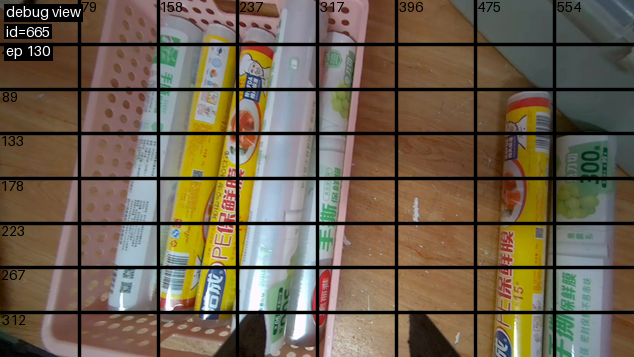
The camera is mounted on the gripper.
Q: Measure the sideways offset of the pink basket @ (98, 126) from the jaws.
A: About 24.4 cm to the left, I think.
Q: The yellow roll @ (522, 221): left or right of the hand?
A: Right.
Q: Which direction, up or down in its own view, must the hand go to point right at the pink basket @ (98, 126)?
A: Up from the camera's view.
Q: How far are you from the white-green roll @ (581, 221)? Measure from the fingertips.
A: The gap is 27.9 cm.
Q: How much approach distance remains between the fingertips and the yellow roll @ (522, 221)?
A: Around 15.0 cm forward.
